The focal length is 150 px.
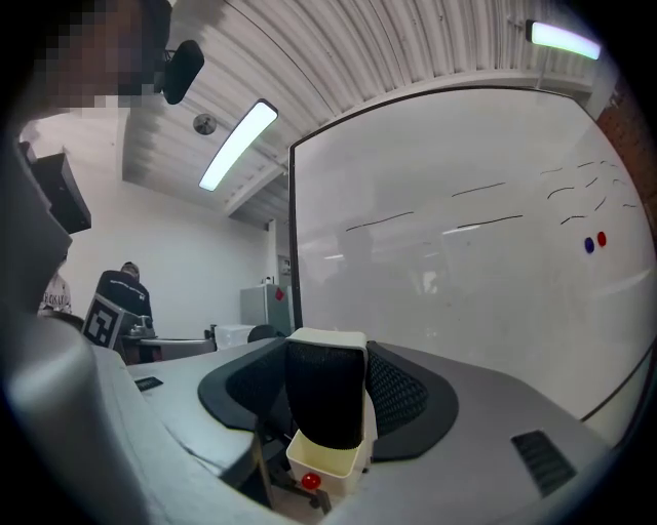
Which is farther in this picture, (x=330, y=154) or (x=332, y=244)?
(x=330, y=154)

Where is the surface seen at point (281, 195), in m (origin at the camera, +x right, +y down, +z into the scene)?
(-0.830, -1.175, 2.552)

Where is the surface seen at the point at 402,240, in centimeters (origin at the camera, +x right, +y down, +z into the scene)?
(12.9, -3.7, 25.3)

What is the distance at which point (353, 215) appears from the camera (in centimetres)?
30.5

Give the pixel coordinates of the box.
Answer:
(331,459)

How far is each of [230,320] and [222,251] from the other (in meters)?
1.14

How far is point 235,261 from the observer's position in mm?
2473

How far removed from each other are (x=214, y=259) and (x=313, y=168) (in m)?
2.54

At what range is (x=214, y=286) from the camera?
207.7 cm

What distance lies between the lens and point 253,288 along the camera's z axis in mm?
2244

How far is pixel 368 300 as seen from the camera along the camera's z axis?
0.26 meters

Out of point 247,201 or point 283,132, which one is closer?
point 283,132

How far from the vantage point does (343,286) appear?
0.29 m

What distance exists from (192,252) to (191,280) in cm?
42.1

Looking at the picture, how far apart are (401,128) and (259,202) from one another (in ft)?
9.38

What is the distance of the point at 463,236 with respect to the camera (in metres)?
0.21

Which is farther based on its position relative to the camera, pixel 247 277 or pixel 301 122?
pixel 247 277

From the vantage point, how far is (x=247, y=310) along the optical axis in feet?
7.32
